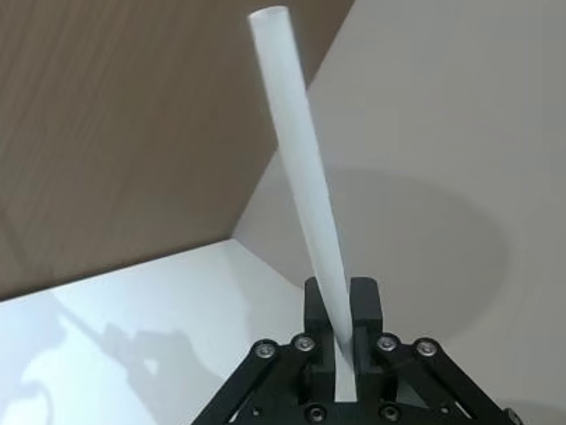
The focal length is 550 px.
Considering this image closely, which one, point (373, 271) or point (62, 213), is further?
point (373, 271)

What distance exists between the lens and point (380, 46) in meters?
0.688

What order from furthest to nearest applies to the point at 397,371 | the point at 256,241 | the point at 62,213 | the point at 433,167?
1. the point at 256,241
2. the point at 433,167
3. the point at 62,213
4. the point at 397,371

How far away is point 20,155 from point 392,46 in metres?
0.451

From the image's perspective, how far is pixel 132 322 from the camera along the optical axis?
1.901ft

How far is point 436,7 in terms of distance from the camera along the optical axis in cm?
64.0

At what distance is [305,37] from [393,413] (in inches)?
23.22

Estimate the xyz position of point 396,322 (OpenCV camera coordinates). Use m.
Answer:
(0.154, 0.148, 0.748)

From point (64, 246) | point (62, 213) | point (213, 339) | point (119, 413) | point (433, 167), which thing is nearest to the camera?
point (119, 413)

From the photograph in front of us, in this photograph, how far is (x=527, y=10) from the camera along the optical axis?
59.1 centimetres

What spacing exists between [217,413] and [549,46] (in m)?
0.592

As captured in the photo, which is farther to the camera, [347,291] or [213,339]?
[213,339]

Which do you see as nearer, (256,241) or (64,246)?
(64,246)

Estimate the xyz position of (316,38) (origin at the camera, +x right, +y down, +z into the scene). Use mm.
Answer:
(43, -222, 687)

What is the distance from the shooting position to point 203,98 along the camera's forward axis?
1.919 feet

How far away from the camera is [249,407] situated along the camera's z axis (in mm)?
145

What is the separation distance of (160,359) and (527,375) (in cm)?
44.2

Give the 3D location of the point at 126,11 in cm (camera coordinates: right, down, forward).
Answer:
(-12.3, -15.8, 43.0)

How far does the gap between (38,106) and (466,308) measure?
538 millimetres

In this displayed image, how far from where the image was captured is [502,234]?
65.4cm

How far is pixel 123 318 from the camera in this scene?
1.902ft

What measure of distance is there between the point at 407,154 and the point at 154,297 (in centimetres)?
35.2

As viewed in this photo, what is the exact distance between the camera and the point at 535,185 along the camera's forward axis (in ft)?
2.047
